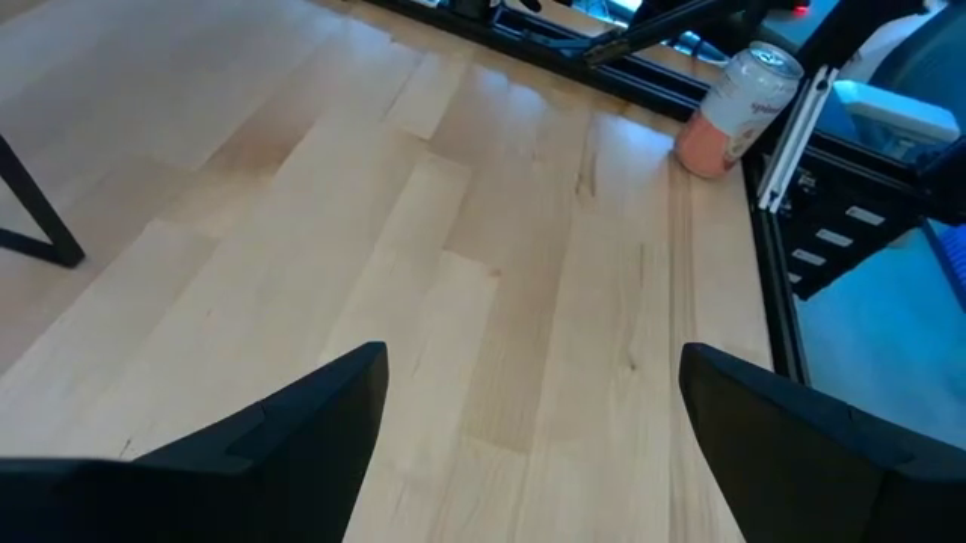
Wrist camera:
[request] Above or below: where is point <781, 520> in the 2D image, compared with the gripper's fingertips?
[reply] In the 2D image, point <781, 520> is below the gripper's fingertips.
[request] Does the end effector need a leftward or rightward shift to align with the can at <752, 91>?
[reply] Right, judging by the image.
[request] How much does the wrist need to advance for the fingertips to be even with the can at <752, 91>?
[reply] It's 371 mm.
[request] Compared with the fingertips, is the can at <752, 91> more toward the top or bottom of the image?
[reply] The can at <752, 91> is nearer the top of the image than the fingertips.
